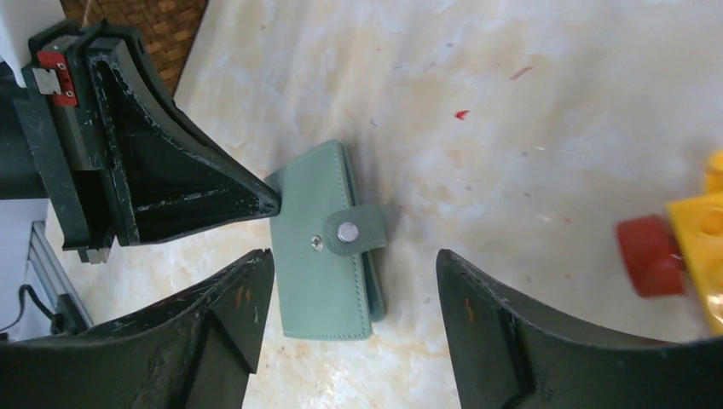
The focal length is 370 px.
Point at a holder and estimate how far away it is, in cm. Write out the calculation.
Pixel: (320, 256)
Endpoints: (320, 144), (339, 340)
Apparent size = √((339 − 320)² + (340 − 144)²) = 197 px
Real size ≈ 10.6 cm
Distance from the camera = focal length × real size ÷ apparent size = 370 × 10.6 ÷ 197 = 19.9 cm
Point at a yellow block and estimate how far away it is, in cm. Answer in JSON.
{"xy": [703, 231], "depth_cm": 10.3}
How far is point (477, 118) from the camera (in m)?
0.17
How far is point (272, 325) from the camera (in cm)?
25.9
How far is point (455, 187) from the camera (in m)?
0.18
